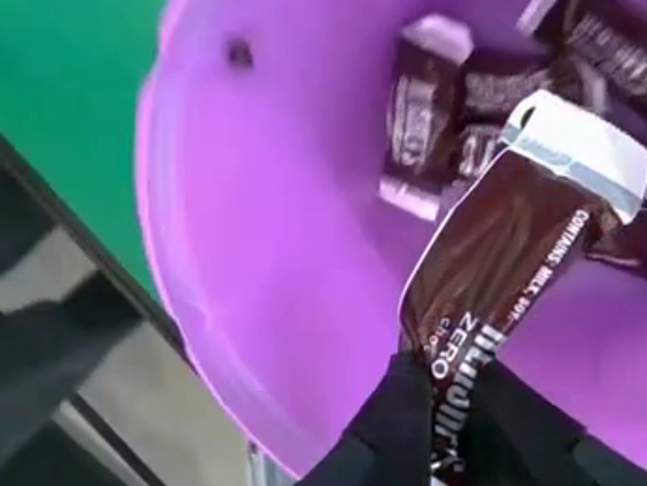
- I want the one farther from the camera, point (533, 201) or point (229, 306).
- point (229, 306)
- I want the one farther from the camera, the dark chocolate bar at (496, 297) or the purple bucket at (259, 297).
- the purple bucket
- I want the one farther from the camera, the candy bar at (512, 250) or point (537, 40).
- point (537, 40)
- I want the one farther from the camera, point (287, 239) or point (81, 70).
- point (81, 70)
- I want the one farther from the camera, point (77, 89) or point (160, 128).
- point (77, 89)
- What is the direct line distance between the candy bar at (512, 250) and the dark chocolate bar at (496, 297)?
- 0.8 cm
